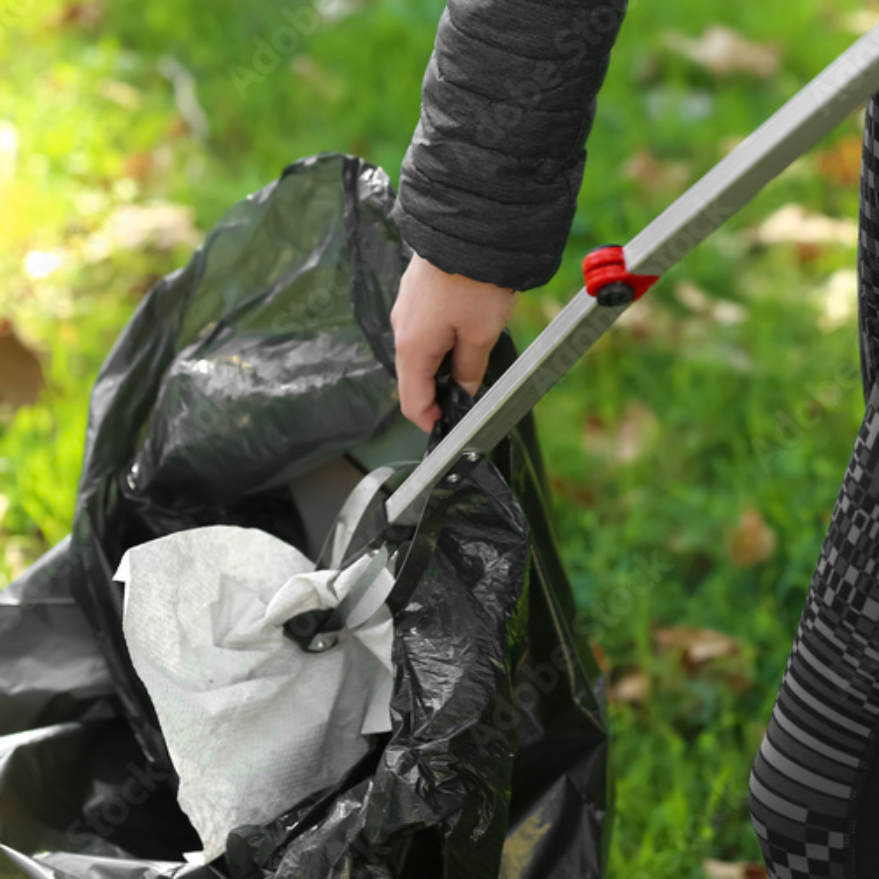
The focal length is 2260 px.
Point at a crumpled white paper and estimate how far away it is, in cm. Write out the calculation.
Location: (253, 671)
Opposite edges: (200, 530), (299, 800)
Apparent span = √((299 − 200)² + (800 − 530)²) = 288 px
Actual span ≈ 22.3 cm
Depth = focal length × actual span / apparent span = 2260 × 22.3 / 288 = 175.0 cm
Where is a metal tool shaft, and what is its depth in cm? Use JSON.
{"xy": [660, 251], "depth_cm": 147.9}
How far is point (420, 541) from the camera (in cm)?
166.2
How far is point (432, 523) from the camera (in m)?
1.661
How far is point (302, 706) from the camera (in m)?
1.751
